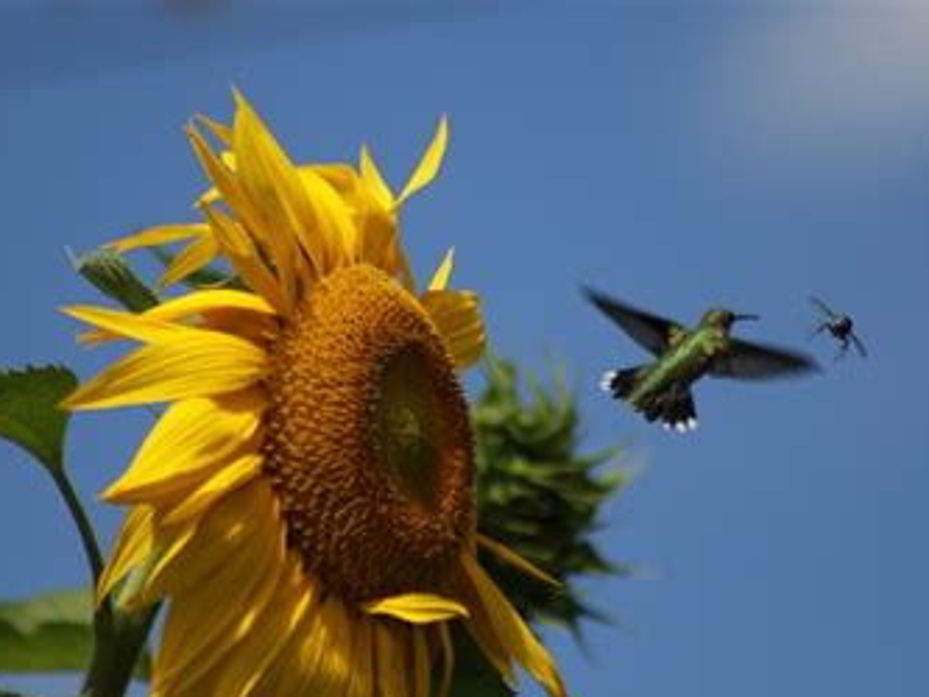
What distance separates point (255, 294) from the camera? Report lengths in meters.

1.290m

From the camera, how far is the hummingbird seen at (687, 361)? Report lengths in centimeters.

134.7cm

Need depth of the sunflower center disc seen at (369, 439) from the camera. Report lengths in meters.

1.312m

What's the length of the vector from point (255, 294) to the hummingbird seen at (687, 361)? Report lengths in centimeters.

20.3cm

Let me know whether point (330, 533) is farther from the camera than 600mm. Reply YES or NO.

YES

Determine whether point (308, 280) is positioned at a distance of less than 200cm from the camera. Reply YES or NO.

YES

